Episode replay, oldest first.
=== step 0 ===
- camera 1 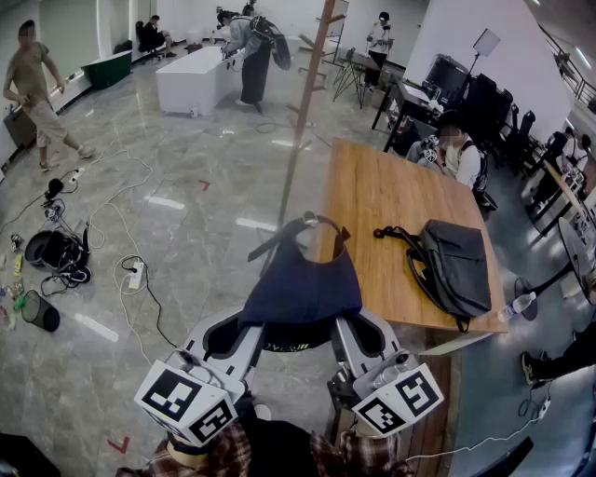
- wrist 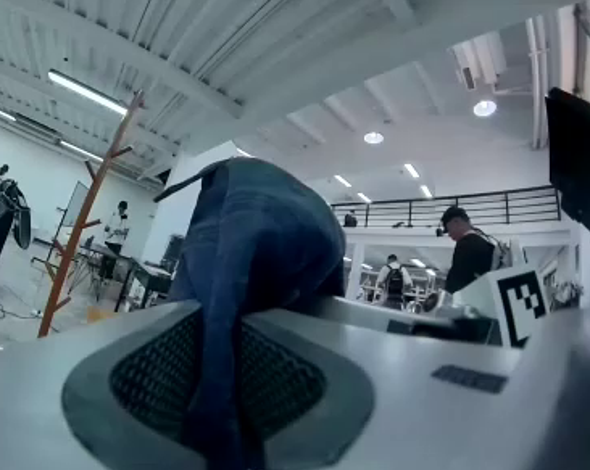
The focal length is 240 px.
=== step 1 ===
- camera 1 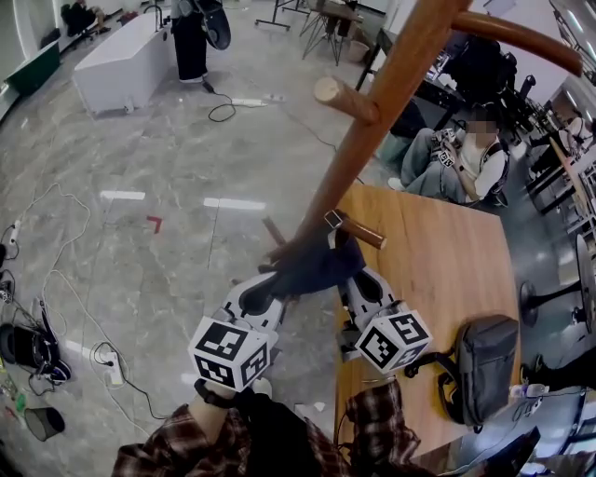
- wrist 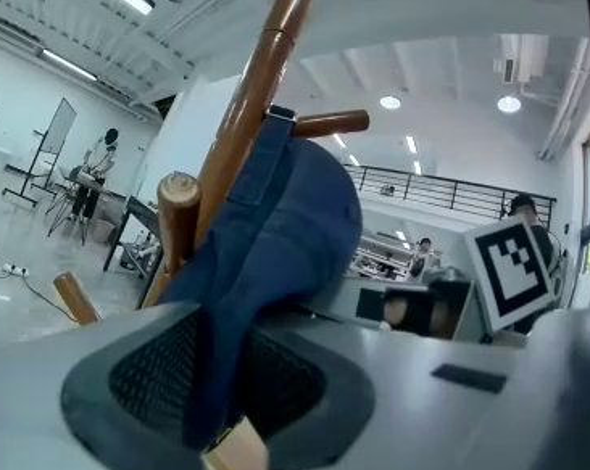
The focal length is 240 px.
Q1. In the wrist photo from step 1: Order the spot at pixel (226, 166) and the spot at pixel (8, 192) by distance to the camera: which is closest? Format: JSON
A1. {"result": "spot at pixel (226, 166)"}

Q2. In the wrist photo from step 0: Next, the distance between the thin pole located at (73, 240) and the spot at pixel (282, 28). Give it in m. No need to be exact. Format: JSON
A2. {"result_m": 2.0}

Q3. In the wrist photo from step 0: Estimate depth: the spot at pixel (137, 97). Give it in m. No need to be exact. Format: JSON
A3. {"result_m": 0.7}

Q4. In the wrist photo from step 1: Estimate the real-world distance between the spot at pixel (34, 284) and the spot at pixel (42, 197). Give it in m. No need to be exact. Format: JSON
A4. {"result_m": 3.4}

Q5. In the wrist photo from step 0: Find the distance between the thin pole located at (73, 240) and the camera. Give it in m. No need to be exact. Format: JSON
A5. {"result_m": 0.6}

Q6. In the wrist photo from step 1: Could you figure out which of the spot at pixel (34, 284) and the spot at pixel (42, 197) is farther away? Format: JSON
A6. {"result": "spot at pixel (42, 197)"}

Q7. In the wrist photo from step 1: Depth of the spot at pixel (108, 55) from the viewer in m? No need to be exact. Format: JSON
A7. {"result_m": 2.7}

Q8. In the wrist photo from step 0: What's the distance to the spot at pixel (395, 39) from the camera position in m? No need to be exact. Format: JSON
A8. {"result_m": 1.4}

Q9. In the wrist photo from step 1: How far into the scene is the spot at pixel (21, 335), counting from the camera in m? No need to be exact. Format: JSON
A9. {"result_m": 0.8}

